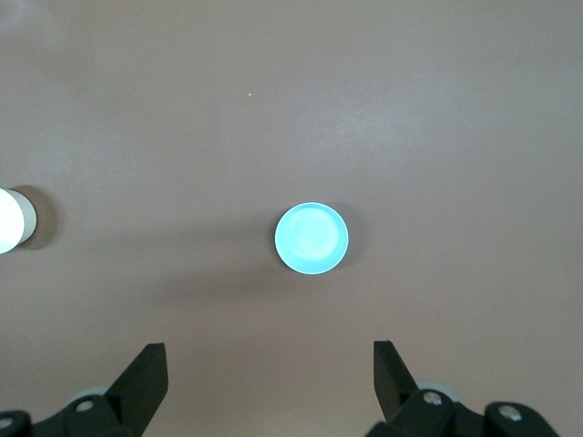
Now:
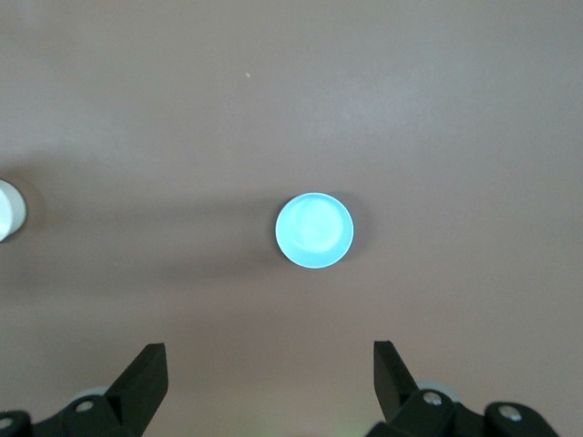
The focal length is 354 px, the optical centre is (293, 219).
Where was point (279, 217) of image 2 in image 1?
[278, 226]
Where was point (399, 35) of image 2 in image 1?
[389, 59]
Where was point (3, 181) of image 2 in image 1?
[14, 191]
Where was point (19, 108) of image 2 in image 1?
[35, 124]
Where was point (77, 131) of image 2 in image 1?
[89, 145]
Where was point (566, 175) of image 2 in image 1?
[545, 186]
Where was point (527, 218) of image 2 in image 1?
[512, 227]
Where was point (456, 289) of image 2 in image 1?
[447, 295]
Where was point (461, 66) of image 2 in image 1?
[446, 86]
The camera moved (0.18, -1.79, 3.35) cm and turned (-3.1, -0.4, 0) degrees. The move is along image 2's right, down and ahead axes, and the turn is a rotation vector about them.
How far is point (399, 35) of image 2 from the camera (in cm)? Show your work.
Same point in image 1: (389, 59)
Lens distortion: small
Corrected for the turn = (389, 59) rotated by (3.1, 0.4, 0) degrees = (394, 35)
Disparity in x = 394 − 399 = -5 px, too small to triangulate
Depth by eye ≈ 52.2 cm
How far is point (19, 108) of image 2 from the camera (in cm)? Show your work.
Same point in image 1: (35, 124)
Lens distortion: small
Corrected for the turn = (35, 124) rotated by (3.1, 0.4, 0) degrees = (35, 104)
Disparity in x = 35 − 19 = 16 px
Pixels from centre = 35 − 293 = -258 px
Depth = (focal length × move right − pixels from centre × move ahead) / disparity = (354 × 0.18 − (-258) × 3.35) / 16 = (63.72 − (-864.3)) / 16 = 928.02 / 16 = 58.0 cm
